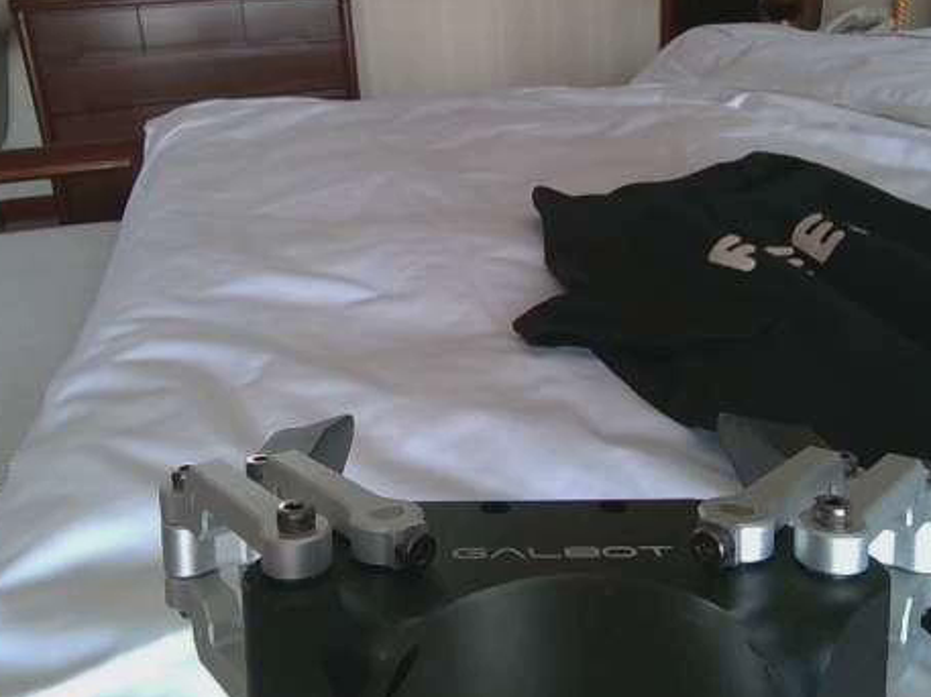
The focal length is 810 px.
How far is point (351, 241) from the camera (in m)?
0.724
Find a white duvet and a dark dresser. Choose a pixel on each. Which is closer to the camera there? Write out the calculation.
White duvet: at (320, 257), depth ≈ 69.1 cm
Dark dresser: at (113, 58), depth ≈ 285.9 cm
Depths: 69.1 < 285.9
Closer: white duvet
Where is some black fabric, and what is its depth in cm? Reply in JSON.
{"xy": [909, 337], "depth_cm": 51.8}
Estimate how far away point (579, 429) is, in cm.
41.2
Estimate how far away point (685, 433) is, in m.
0.416
